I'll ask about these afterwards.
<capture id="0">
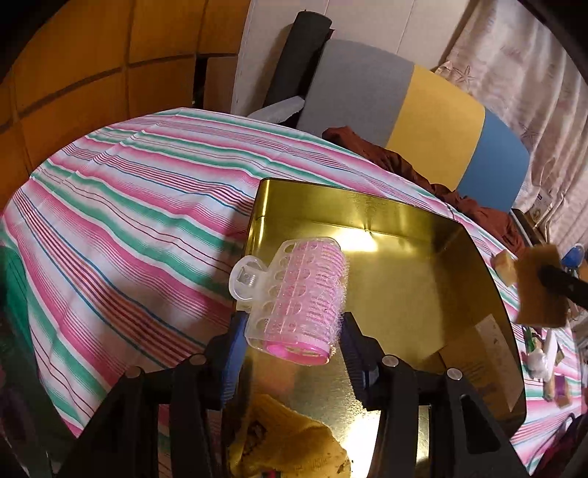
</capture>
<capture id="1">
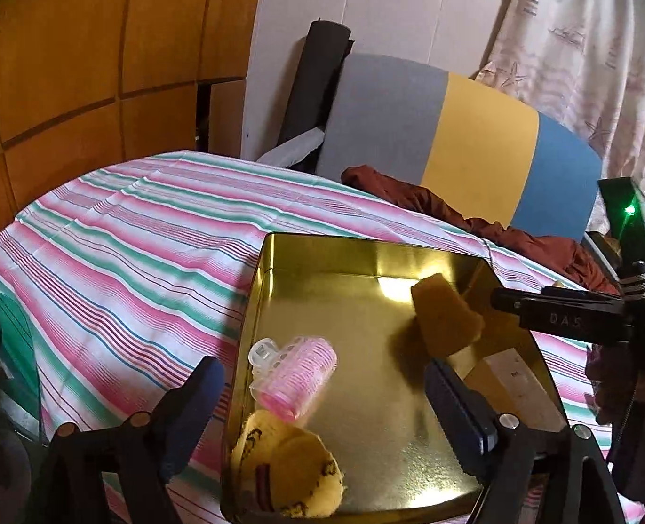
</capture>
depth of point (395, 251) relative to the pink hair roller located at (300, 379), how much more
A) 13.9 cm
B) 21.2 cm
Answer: A
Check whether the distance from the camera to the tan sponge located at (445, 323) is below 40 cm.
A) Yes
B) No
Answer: A
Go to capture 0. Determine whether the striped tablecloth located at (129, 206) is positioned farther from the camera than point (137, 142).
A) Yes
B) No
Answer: B
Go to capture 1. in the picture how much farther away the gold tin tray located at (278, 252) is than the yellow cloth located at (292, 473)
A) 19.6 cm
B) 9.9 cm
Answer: A
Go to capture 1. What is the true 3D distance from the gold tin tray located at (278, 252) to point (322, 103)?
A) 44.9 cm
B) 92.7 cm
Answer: B
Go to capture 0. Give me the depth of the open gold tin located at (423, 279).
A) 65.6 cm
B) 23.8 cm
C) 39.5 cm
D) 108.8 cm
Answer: B
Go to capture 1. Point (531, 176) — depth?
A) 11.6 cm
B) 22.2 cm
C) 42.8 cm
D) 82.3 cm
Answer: D
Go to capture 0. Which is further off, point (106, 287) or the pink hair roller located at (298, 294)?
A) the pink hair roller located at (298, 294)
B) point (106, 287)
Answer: B
